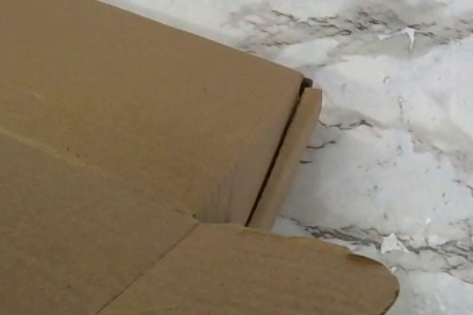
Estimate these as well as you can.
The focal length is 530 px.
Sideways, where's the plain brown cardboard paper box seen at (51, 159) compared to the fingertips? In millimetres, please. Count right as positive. -32
